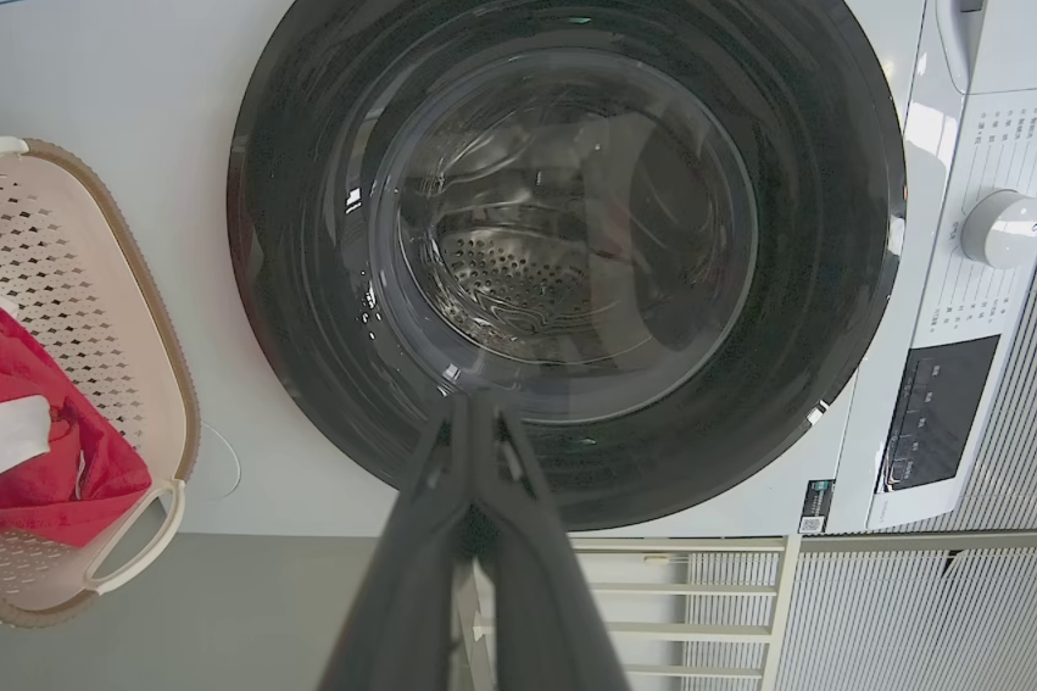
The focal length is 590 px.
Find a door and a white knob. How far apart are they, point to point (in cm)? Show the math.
Door: pixel (318, 178), depth ≈ 40.7 cm
White knob: pixel (1004, 228), depth ≈ 38.1 cm
Gap in the image plane ≈ 46.0 cm
Depth gap = 40.7 - 38.1 = 2.6 cm
Total distance = √(gap in the image plane² + depth gap²) = √(46.0² + 2.6²) = 46.1 cm
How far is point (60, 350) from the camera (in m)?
0.435
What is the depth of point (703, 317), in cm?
44.0
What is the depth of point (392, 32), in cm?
35.9
